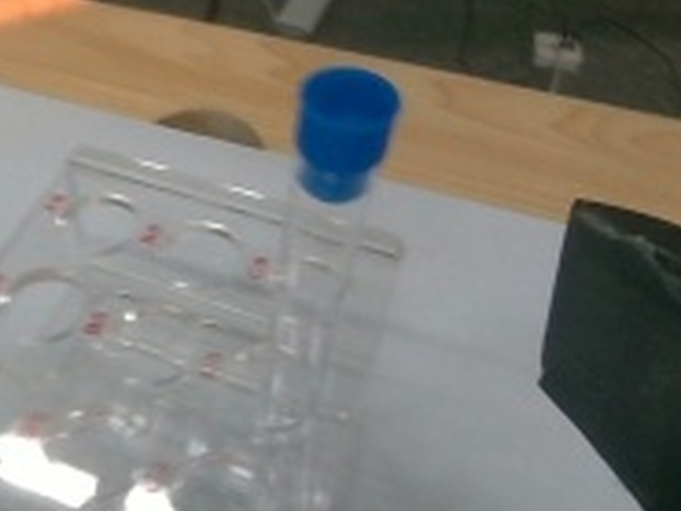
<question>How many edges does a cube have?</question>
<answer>Twelve edges</answer>
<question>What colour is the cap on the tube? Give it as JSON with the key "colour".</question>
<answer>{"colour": "blue"}</answer>
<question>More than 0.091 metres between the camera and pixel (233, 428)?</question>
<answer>Yes.</answer>
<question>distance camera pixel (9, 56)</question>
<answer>Approximately 0.345 metres.</answer>
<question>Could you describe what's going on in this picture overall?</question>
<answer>A clear plastic rack with round holes and small red markings sits on a white surface, with a capped transparent tube standing in it. Light wood grain runs behind the white surface, and a dark, angular object juts in from the right. The image is rather blurry, and bright reflections show at the lower left.</answer>
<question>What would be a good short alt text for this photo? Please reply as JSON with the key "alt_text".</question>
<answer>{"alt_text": "Blurry close-up of a capped clear tube standing in a transparent rack on a white surface"}</answer>
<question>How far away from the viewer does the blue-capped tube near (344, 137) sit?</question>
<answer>Approximately 0.128 metres.</answer>
